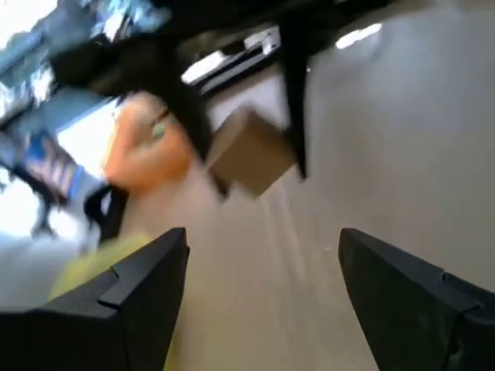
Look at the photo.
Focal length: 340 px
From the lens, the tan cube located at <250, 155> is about 15.8 cm away.
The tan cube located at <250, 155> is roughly 3.9 cm across.
